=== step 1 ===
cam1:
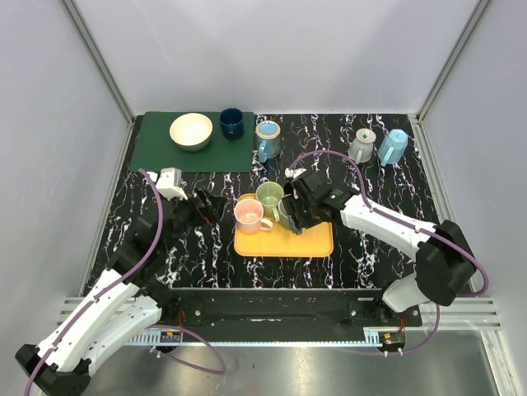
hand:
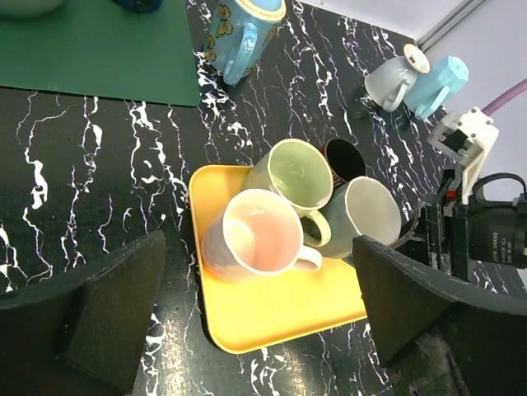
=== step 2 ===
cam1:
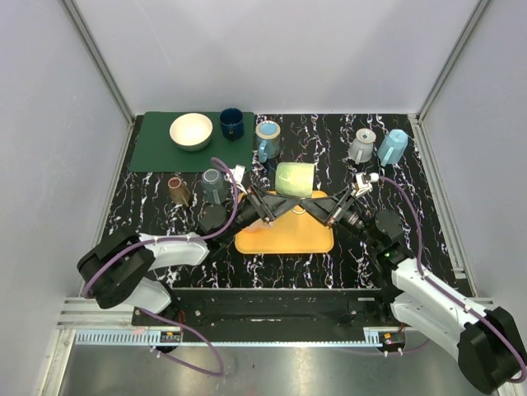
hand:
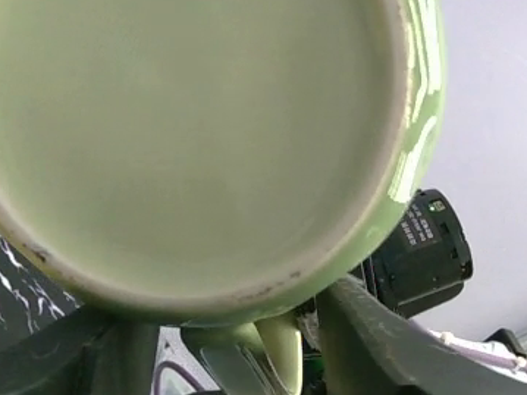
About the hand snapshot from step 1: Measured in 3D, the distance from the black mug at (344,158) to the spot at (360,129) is 18.7 centimeters.
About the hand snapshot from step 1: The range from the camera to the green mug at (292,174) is 41.5 centimeters.
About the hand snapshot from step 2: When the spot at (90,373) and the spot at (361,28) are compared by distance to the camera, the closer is the spot at (90,373).
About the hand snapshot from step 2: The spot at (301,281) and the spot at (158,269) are 2.6 centimeters apart.
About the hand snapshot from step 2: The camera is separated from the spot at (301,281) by 10.2 centimeters.
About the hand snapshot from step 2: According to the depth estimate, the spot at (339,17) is 10.2 centimeters from the camera.
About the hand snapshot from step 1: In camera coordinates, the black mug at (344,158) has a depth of 43.2 centimeters.
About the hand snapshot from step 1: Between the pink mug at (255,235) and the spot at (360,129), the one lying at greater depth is the spot at (360,129).
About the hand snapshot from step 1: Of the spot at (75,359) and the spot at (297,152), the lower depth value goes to the spot at (75,359).
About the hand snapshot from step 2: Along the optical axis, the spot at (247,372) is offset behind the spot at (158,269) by 5.0 centimeters.
